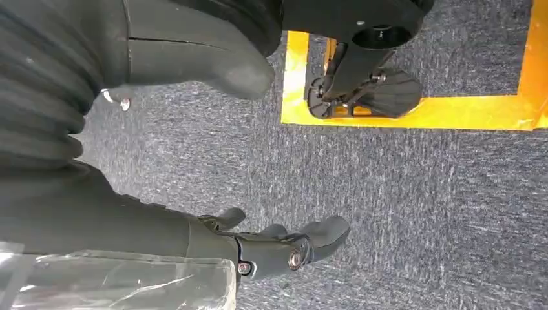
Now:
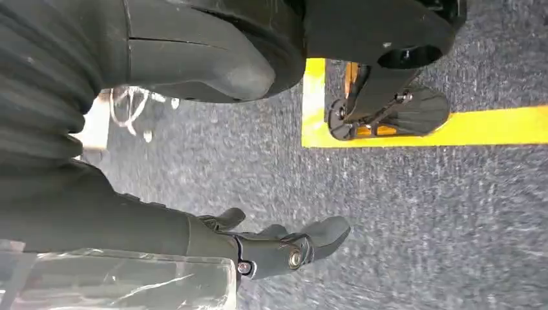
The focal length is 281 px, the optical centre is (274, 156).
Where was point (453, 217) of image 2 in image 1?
[416, 195]
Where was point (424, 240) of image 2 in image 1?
[389, 215]
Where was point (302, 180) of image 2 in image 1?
[279, 155]
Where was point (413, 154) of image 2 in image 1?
[385, 135]
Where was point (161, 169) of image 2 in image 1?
[138, 139]
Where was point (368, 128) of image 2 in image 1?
[345, 107]
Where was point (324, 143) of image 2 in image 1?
[303, 120]
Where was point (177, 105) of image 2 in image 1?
hidden
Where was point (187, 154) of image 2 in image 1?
[165, 125]
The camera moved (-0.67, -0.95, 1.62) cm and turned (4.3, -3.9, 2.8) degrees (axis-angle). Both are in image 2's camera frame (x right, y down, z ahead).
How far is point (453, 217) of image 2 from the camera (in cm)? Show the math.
Match in image 1: (416, 195)
Lens distortion: small
Without the rotation = (416, 195) rotated by (-4.3, 3.9, -2.8) degrees = (445, 211)
Parallax in x = 445 − 453 = -8 px, too small to triangulate
Estimated depth ≈ 53.4 cm
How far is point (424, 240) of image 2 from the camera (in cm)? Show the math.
Match in image 1: (389, 215)
Lens distortion: small
Without the rotation = (389, 215) rotated by (-4.3, 3.9, -2.8) degrees = (418, 233)
Parallax in y = 233 − 240 = -7 px, too small to triangulate
Estimated depth ≈ 56.1 cm
